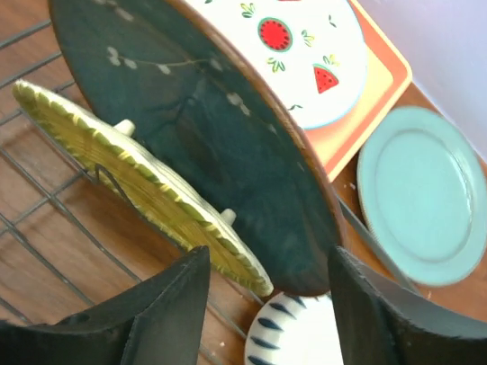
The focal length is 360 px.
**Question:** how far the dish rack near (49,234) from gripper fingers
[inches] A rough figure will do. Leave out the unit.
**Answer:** 8

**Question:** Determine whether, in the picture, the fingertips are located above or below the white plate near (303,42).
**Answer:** below

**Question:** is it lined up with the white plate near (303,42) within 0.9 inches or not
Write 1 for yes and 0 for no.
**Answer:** 0

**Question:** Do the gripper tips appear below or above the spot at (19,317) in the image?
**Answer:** above

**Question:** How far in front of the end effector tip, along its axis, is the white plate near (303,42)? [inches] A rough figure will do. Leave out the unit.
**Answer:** 11

